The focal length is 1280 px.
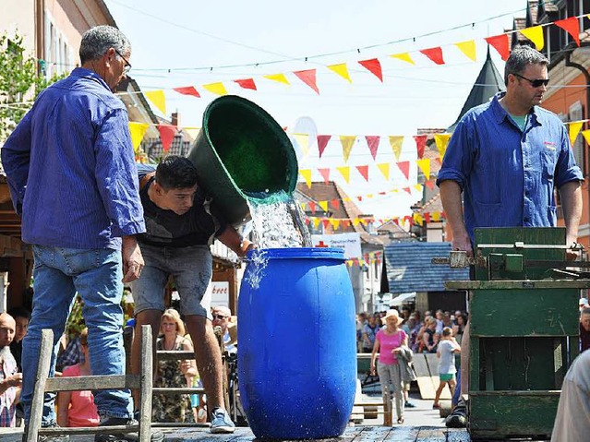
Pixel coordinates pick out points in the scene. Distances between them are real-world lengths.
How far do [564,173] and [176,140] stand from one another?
47.1 m

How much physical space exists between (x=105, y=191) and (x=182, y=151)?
135ft

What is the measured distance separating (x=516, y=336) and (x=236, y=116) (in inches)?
108

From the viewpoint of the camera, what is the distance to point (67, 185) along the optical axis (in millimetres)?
5964

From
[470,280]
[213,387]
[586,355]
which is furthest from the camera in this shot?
[213,387]

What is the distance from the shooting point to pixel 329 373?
21.0 ft

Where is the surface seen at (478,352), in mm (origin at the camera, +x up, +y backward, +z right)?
(-603, -5840, 839)

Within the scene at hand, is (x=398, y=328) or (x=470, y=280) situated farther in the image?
(x=398, y=328)

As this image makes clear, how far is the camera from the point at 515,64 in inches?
271

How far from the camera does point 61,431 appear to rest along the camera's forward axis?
17.9ft

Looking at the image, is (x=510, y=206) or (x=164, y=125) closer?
(x=510, y=206)

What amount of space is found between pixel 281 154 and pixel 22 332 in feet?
16.7

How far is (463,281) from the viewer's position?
5.78 meters

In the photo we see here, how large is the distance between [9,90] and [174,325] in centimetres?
713

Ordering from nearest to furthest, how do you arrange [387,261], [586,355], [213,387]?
[586,355] < [213,387] < [387,261]

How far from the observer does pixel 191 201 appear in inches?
272

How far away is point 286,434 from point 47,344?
148 centimetres

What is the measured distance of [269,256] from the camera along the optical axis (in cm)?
642

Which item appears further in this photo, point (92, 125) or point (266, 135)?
point (266, 135)

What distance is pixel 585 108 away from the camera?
3422cm

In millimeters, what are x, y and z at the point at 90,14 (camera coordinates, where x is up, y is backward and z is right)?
(5224, -32311, -5177)

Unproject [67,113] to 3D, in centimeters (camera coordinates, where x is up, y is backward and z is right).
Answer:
(51, -600, -107)

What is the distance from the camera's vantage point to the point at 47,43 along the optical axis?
26.2 metres
